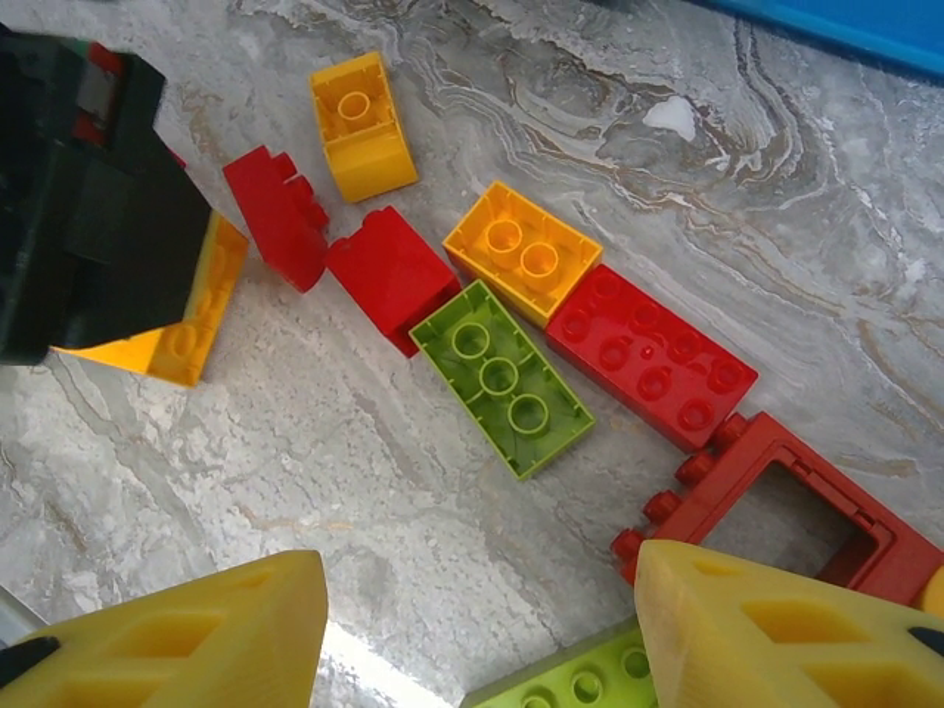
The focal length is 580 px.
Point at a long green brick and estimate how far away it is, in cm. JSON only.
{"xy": [506, 384], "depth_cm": 20.0}
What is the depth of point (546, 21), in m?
0.25
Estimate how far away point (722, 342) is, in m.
0.20
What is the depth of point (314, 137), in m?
0.26
